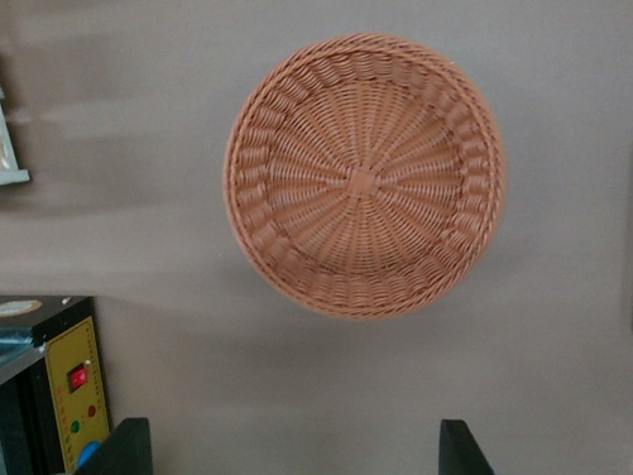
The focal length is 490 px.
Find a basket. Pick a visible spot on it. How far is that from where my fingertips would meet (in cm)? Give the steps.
Where the fingertips would meet: at (299, 426), depth ≈ 16.3 cm
Basket: at (364, 177), depth ≈ 54.8 cm
Forward = object depth - fingertip depth = 54.8 - 16.3 = 38.5 cm
Right of the fingertips ≈ 4.4 cm
Down from the fingertips ≈ -15.5 cm
Total distance = √(forward² + right² + down²) = √(38.5² + 4.4² + (-15.5)²) = 41.7 cm
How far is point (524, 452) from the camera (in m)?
0.631
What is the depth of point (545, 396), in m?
0.610
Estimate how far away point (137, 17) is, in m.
0.539
